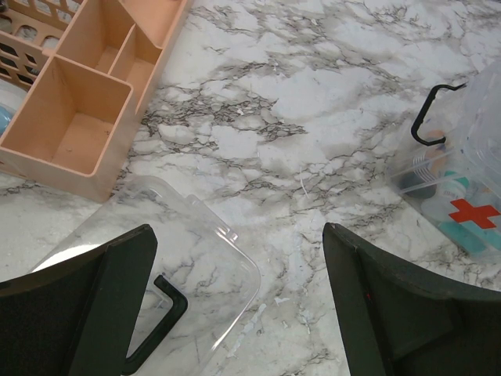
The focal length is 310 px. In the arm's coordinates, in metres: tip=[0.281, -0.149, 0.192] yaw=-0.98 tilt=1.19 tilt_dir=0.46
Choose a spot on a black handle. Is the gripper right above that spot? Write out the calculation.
Black handle: at (418, 121)
Going straight down, the gripper lands at: (190, 260)
Gap right in the picture: about 0.253 m
Gap up in the picture: about 0.160 m
Picture right, in the arm's axes = (cos(yaw), sin(yaw)) = (cos(-0.98), sin(-0.98)) = (0.557, -0.830)
Picture up, in the arm's axes = (-sin(yaw), cos(yaw)) = (0.830, 0.557)
Move = gap right * picture right + gap up * picture up = 0.253 * (0.557, -0.830) + 0.160 * (0.830, 0.557) = (0.274, -0.121) m
Target = tip + move = (0.281, -0.149) + (0.274, -0.121) = (0.555, -0.270) m
Distance to move = sqrt(0.274^2 + (-0.121)^2) = 0.300 m
Lined up (within 0.02 m)? 0.300 >= 0.02, so no
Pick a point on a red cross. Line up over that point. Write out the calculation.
Red cross: at (479, 215)
Going straight down, the gripper lands at: (190, 260)
Gap right in the picture: about 0.334 m
Gap up in the picture: about 0.052 m
Picture right, in the arm's axes = (cos(yaw), sin(yaw)) = (cos(-0.98), sin(-0.98)) = (0.557, -0.830)
Picture up, in the arm's axes = (-sin(yaw), cos(yaw)) = (0.830, 0.557)
Move = gap right * picture right + gap up * picture up = 0.334 * (0.557, -0.830) + 0.052 * (0.830, 0.557) = (0.229, -0.248) m
Target = tip + move = (0.281, -0.149) + (0.229, -0.248) = (0.510, -0.397) m
Distance to move = sqrt(0.229^2 + (-0.248)^2) = 0.338 m
Lined up before the move (within 0.02 m)? 0.338 >= 0.02, so no
